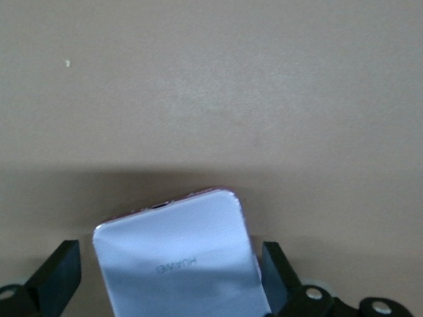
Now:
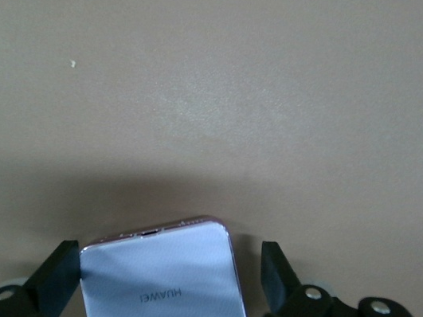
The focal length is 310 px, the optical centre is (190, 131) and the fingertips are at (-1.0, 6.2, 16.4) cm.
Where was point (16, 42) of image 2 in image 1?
[9, 52]
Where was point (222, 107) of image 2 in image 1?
[221, 79]
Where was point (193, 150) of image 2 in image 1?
[199, 126]
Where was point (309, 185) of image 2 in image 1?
[321, 141]
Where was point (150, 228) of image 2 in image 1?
[161, 202]
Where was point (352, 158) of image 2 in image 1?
[361, 107]
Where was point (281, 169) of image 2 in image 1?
[290, 130]
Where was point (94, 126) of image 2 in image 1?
[99, 120]
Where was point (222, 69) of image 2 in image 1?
[215, 41]
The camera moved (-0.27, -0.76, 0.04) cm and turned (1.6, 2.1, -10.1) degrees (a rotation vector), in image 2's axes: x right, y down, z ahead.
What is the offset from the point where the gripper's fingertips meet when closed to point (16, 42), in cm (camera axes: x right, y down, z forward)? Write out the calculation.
In image 1: (9, 52)
Lens distortion: small
Corrected for the turn = (9, 52) rotated by (-1.6, -2.1, 10.1) degrees = (11, 28)
Shift in y = 28 - 42 = -14 px
Pixels from centre = 28 - 131 = -103 px
Depth = (focal length * move down - pixels from centre * move ahead) / shift = (310 * (-0.76) - (-103) * 0.04) / (-14) = (-235.6 - (-4.12)) / (-14) = -231.48 / (-14) = 16.5 cm
Right of the camera = (x - centre x) * depth / focal length = (16 - 190) * 16.5 / 310 = -9.3 cm
Down from the camera = (y - centre y) * depth / focal length = (42 - 131) * 16.5 / 310 = -4.7 cm
Offset = (right, down, depth) - fingertips = (-9.3, -4.7, 16.5) - (-1.0, 6.2, 16.4) = (-8.3, -10.9, 0.1) cm
If I closed now, would that point be between the fingertips? no
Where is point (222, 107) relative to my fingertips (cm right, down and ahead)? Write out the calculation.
In image 1: (221, 79)
Lens distortion: small
Corrected for the turn = (221, 79) rotated by (-1.6, -2.1, 10.1) degrees = (217, 93)
Shift in y = 93 - 107 = -14 px
Pixels from centre = 93 - 131 = -38 px
Depth = (focal length * move down - pixels from centre * move ahead) / shift = (310 * (-0.76) - (-38) * 0.04) / (-14) = (-235.6 - (-1.52)) / (-14) = -234.08 / (-14) = 16.7 cm
Right of the camera = (x - centre x) * depth / focal length = (222 - 190) * 16.7 / 310 = 1.7 cm
Down from the camera = (y - centre y) * depth / focal length = (107 - 131) * 16.7 / 310 = -1.3 cm
Offset = (right, down, depth) - fingertips = (1.7, -1.3, 16.7) - (-1.0, 6.2, 16.4) = (2.7, -7.5, 0.3) cm
If I closed now, would that point be between the fingertips? no
